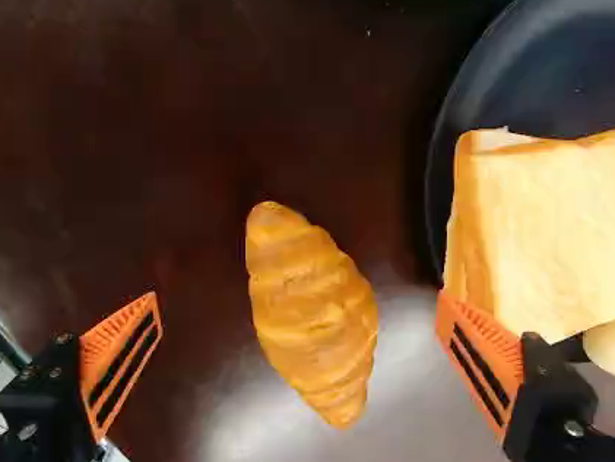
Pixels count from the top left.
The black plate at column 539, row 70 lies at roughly 21 centimeters from the camera.
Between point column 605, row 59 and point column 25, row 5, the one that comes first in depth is point column 25, row 5.
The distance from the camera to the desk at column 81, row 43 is 17 centimeters.
